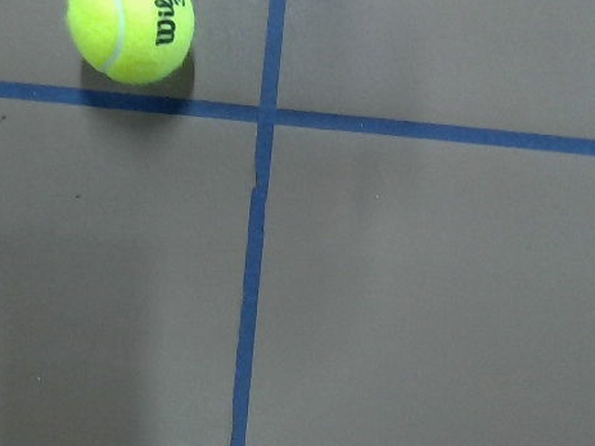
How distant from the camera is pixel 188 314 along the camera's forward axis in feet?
1.174

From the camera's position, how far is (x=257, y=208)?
0.363 metres

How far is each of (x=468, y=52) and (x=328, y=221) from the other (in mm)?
137

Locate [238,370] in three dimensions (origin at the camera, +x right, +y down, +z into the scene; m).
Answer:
(-0.036, 0.091, 0.361)

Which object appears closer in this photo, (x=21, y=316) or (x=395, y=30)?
(x=21, y=316)

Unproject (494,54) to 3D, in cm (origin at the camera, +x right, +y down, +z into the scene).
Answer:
(12.2, -10.4, 38.0)

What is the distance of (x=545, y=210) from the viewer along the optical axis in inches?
15.08

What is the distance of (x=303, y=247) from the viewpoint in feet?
1.201

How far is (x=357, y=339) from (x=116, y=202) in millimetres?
170

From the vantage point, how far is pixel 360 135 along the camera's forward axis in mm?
371

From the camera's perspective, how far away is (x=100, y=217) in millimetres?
353

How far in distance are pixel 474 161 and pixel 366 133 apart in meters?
0.070

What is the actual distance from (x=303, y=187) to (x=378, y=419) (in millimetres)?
151

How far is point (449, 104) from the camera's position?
377 mm

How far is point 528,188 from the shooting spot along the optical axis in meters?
0.382

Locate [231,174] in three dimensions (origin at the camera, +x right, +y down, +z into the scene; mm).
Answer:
(-40, -30, 362)

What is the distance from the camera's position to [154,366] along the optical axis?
355 mm

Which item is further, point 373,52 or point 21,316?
point 373,52

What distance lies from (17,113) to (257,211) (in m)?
0.157

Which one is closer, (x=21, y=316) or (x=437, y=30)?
(x=21, y=316)

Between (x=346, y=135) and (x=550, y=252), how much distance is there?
14.7 centimetres
